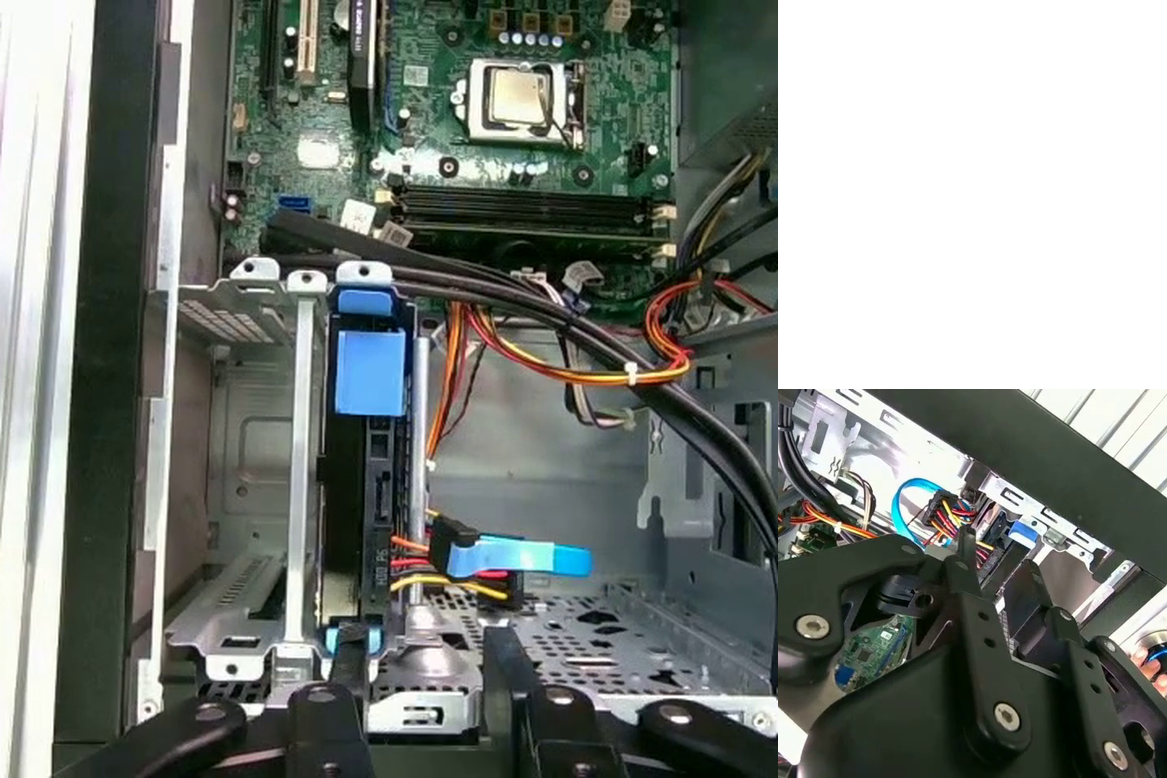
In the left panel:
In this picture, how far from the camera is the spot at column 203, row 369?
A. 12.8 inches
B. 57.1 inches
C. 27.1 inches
A
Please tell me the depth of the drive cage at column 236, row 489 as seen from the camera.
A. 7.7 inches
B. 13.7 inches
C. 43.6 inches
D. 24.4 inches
B
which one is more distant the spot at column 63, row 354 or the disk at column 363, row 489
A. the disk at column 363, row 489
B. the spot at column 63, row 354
B
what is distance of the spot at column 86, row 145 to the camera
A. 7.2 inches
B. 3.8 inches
A
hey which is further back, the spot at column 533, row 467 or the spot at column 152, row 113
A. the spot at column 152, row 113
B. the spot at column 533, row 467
B
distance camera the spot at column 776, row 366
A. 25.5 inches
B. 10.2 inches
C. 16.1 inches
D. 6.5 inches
B
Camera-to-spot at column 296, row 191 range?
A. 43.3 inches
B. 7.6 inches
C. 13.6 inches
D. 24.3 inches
C
